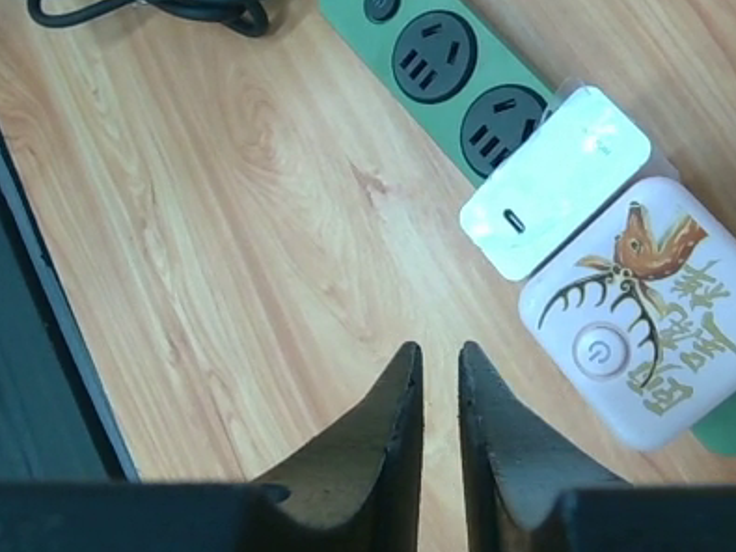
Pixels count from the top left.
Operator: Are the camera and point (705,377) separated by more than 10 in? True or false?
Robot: false
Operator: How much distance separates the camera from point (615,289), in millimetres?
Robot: It's about 182 mm away.
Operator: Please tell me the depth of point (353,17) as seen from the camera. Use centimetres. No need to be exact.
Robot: About 30 cm.
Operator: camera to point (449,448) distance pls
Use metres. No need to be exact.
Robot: The depth is 0.31 m.
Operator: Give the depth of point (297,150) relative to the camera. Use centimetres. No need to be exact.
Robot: About 35 cm from the camera.
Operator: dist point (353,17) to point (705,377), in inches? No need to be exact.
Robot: About 8 in.
